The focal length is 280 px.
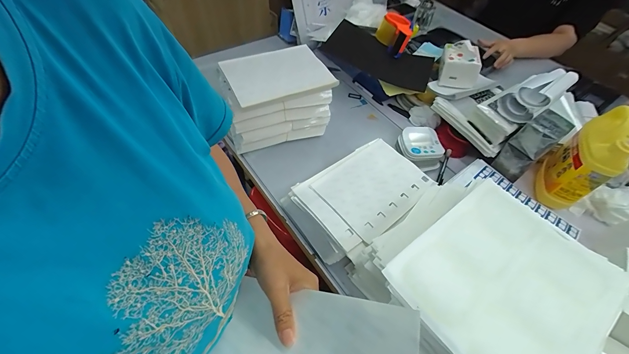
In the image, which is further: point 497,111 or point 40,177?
point 497,111

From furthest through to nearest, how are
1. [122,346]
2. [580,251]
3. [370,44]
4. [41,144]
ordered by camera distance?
[370,44]
[580,251]
[122,346]
[41,144]

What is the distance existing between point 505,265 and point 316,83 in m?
0.470

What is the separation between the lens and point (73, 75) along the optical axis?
178mm

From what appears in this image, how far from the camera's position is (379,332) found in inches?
10.91

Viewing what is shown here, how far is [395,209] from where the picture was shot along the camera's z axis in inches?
22.39

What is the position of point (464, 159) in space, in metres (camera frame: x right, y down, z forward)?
(0.379, -0.045, 0.718)

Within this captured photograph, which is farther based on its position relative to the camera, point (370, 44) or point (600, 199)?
point (370, 44)

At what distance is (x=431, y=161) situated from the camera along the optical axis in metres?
0.675

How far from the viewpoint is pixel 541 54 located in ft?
3.066

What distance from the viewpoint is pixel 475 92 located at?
69.6 centimetres

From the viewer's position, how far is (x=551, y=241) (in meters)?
0.410

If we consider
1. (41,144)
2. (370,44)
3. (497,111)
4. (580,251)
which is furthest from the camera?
(370,44)

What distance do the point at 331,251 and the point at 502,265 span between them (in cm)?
26.9

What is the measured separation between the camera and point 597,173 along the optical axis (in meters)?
0.546

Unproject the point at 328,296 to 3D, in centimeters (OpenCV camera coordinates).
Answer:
(1.5, 12.9, 30.9)

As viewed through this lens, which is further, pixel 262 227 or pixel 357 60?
pixel 357 60

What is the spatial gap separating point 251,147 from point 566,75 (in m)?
0.670

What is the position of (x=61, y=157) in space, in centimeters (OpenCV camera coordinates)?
(-15.1, -1.2, 17.0)

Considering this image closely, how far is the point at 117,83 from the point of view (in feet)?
0.658

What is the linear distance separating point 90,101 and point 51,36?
0.040 meters

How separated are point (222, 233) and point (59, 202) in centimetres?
11.8

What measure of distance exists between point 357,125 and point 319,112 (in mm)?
150
